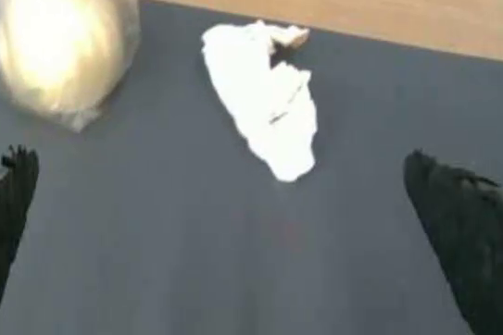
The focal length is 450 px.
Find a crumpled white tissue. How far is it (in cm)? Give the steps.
Pixel: (270, 102)
Edges: (223, 106), (312, 97)
Apparent size = √((312 − 223)² + (106 − 97)²) = 89 px
Real size ≈ 5.3 cm
Depth = focal length × real size ÷ apparent size = 450 × 5.3 ÷ 89 = 26.8 cm
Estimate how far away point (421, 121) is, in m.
0.30
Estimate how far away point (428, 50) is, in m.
0.34
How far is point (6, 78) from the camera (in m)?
0.25
